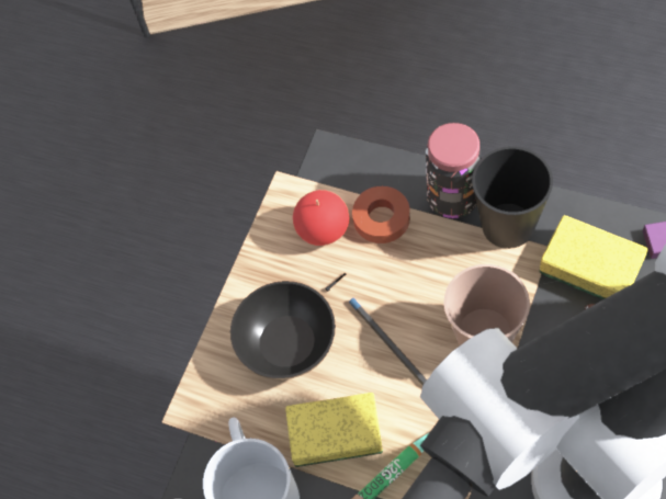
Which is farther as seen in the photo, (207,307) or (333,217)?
(207,307)

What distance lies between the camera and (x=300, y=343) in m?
1.267

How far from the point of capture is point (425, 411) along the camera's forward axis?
122.0 centimetres

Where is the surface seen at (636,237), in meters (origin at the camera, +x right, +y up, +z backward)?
(0.352, 0.014, -1.298)

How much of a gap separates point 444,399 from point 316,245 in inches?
14.32

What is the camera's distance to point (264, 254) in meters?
1.329

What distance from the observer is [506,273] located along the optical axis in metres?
1.200

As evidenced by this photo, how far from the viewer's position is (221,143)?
2.276 metres

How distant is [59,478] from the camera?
6.473ft

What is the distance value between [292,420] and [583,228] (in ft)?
1.293

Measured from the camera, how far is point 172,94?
7.693 ft

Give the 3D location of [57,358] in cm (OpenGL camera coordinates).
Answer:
(-51.5, -20.3, -208.3)

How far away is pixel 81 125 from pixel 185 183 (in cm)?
27.9

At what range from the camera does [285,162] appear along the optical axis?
2239 millimetres

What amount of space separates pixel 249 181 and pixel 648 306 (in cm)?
140.6
